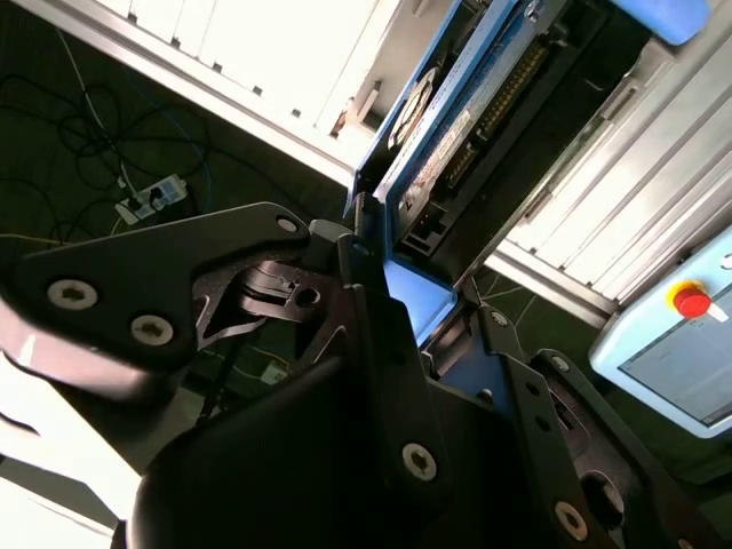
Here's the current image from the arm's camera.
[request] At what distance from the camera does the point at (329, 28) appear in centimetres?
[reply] Roughly 38.3 centimeters from the viewpoint.
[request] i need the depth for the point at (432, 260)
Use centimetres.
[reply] It's roughly 13.9 centimeters from the lens.
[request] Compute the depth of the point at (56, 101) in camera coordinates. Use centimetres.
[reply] That's 124.7 centimeters.
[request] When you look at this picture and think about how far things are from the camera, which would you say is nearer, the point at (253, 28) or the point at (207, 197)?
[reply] That's the point at (253, 28).
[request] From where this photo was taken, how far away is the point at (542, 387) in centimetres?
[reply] The camera is 10.0 centimeters from the point at (542, 387).
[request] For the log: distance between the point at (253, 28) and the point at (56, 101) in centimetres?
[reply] It comes to 118.0 centimeters.
